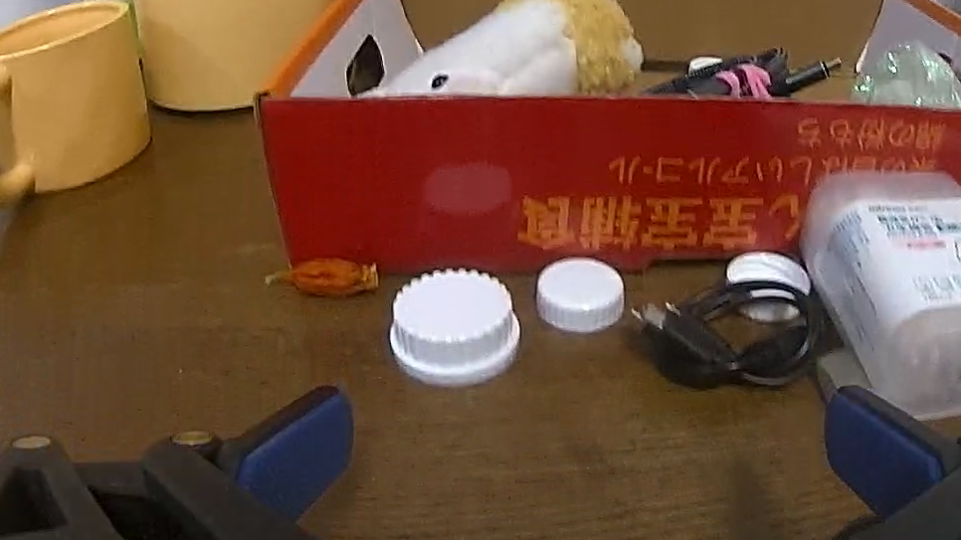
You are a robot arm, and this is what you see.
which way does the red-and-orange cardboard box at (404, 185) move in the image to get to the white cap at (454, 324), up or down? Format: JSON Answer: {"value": "down"}
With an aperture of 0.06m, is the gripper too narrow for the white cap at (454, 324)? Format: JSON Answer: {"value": false}
